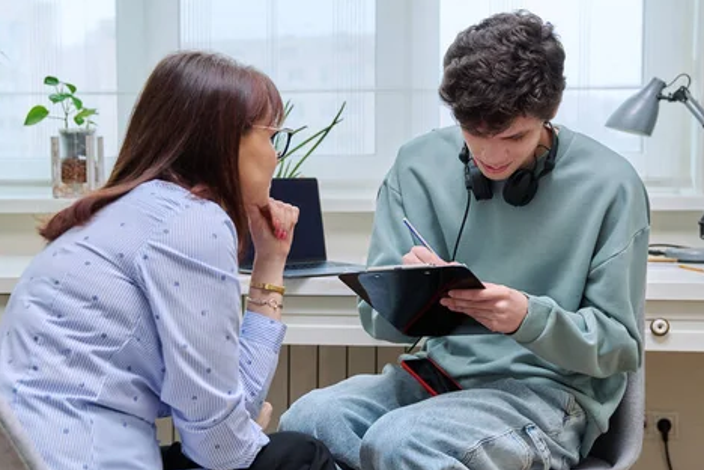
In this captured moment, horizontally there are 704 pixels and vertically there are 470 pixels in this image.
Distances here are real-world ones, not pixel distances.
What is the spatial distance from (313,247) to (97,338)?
1.10 metres

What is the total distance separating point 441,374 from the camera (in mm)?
1804

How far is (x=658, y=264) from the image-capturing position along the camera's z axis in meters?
2.34

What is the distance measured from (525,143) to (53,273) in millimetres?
794

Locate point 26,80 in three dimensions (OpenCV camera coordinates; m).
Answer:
(-0.84, -0.40, 2.80)

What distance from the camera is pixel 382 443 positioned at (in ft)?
5.16

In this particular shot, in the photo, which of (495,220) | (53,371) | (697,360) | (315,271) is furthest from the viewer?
(697,360)

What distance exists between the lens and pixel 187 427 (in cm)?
127

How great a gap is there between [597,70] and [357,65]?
0.60 m

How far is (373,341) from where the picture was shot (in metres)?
2.14

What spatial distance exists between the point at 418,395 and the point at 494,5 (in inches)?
48.3

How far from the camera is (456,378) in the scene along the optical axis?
180cm

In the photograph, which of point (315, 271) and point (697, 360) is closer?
point (315, 271)

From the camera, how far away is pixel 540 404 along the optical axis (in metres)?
1.68

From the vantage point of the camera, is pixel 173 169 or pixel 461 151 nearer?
pixel 173 169

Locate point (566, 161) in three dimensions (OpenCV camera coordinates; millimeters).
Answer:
(349, -119, 1776)

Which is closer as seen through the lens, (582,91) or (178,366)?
(178,366)

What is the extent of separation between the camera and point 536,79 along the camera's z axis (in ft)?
5.42

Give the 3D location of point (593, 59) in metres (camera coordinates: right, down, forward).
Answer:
(0.60, -0.43, 2.70)

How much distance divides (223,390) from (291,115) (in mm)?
1548

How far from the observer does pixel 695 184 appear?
2650 millimetres

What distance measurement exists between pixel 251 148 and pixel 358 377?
63cm

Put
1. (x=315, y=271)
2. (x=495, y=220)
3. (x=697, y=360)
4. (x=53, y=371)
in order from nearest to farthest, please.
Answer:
(x=53, y=371) < (x=495, y=220) < (x=315, y=271) < (x=697, y=360)
